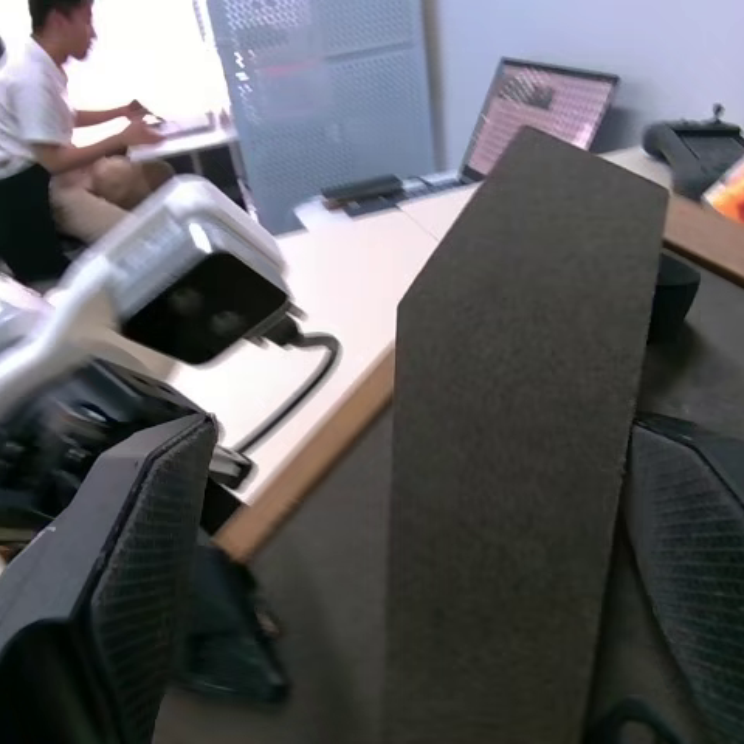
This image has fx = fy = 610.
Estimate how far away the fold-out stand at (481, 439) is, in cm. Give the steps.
Real size ~ 3.5 cm
Edges: (394, 426), (624, 461)
Size in the image = sqrt((624 - 394)**2 + (461 - 426)**2) = 233 px
Distance = focal length * real size / size in the image = 610 * 3.5 / 233 = 9.2 cm
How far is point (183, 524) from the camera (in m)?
0.086
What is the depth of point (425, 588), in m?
0.089
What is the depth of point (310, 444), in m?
0.142
